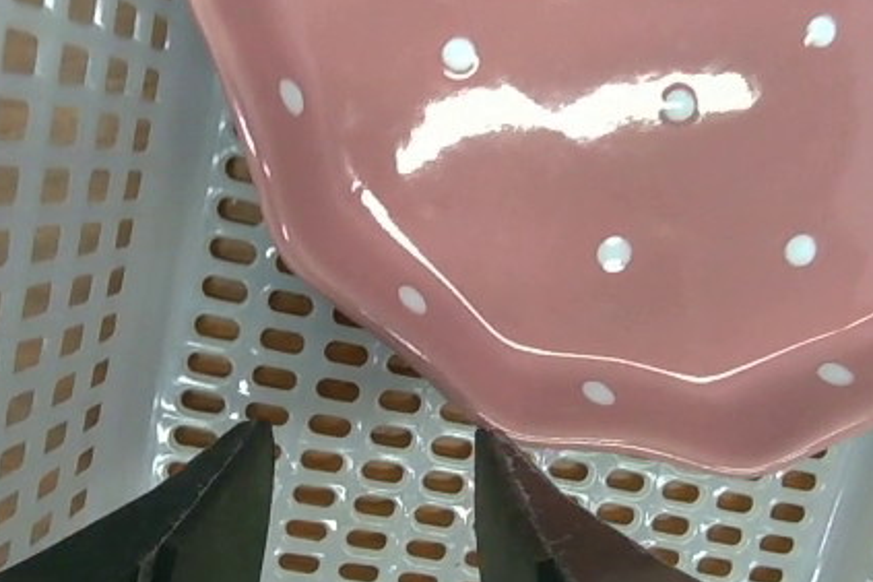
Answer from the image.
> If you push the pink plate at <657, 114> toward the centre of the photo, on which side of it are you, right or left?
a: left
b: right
b
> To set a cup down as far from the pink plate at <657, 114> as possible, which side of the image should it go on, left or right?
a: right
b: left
b
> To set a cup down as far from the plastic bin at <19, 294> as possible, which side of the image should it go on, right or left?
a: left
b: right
b
